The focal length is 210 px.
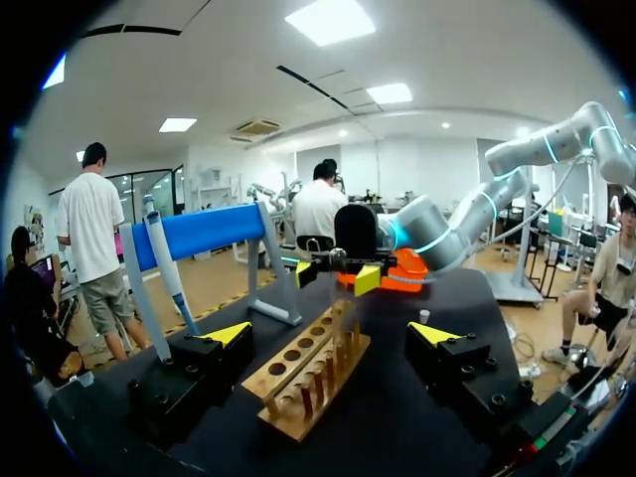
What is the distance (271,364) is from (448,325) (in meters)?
0.38

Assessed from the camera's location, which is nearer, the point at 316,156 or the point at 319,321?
the point at 319,321

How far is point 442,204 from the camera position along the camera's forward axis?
4.55 metres

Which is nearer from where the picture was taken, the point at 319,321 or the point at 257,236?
the point at 319,321

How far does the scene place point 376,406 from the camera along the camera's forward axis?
0.752 feet

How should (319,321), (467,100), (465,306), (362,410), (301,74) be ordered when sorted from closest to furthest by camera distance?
(362,410)
(319,321)
(465,306)
(301,74)
(467,100)

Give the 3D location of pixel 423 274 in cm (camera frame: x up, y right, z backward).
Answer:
(-7.1, 26.2, -53.7)

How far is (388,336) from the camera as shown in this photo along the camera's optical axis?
389 millimetres

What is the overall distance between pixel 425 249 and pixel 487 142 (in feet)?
18.24

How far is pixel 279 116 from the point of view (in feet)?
10.80

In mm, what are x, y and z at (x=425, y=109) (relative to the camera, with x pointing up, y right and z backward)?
(2472, 1725, -2857)

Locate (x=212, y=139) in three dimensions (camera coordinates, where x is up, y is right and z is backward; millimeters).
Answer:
(2470, -2625, -3772)

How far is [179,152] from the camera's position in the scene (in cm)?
385.6

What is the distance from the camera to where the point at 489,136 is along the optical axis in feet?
10.92

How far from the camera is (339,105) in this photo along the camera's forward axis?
3.01m

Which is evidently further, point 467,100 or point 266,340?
point 467,100

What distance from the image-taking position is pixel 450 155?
4.13 m

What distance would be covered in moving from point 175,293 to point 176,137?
4612 millimetres

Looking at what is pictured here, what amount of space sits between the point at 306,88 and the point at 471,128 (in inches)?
135.49

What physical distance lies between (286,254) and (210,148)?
11.369 feet

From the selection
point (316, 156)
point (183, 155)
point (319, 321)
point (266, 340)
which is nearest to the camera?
point (319, 321)

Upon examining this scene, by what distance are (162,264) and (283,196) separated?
3303 mm

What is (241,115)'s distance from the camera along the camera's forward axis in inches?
115.82
